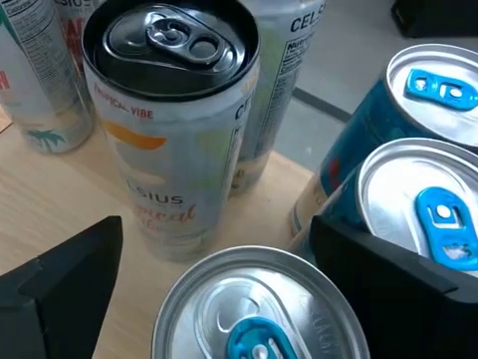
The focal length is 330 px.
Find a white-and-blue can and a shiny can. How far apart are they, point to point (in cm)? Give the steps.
White-and-blue can: pixel (439, 98), depth ≈ 11.6 cm
Shiny can: pixel (253, 290), depth ≈ 8.1 cm
Difference in the image plane ≈ 9.4 cm
Depth difference = 11.6 - 8.1 = 3.5 cm
Total distance = √(difference in the image plane² + depth difference²) = √(9.4² + 3.5²) = 10.0 cm
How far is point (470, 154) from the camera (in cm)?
10.2
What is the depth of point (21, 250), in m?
0.22
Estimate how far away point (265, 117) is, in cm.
16.6
